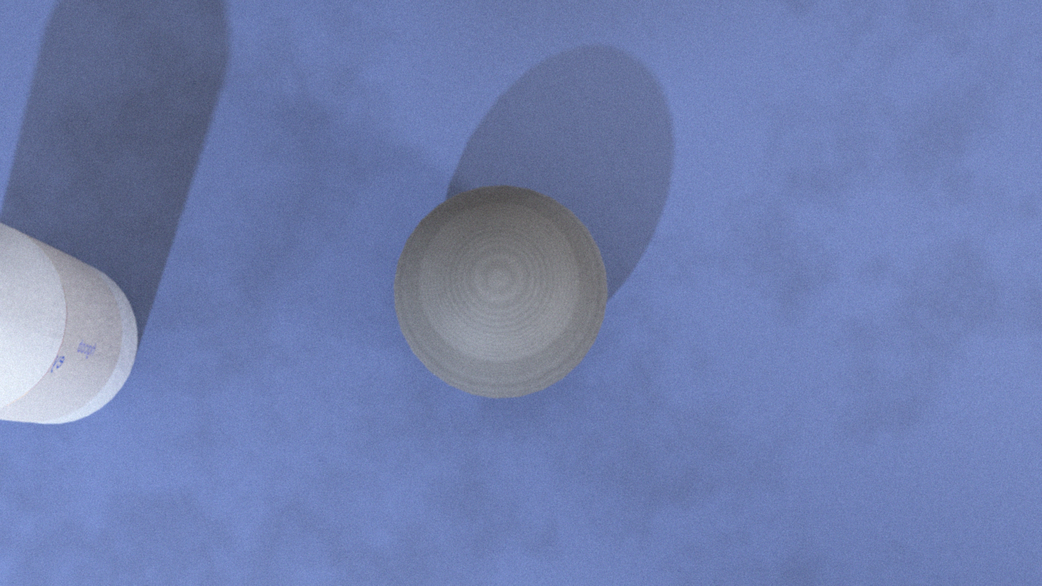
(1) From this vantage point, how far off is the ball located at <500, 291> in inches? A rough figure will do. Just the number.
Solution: 13
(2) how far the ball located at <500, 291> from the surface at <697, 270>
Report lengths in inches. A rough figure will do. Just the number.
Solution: 3
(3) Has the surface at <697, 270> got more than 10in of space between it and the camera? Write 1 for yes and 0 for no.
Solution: 1
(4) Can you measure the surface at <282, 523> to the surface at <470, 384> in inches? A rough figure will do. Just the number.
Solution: 3
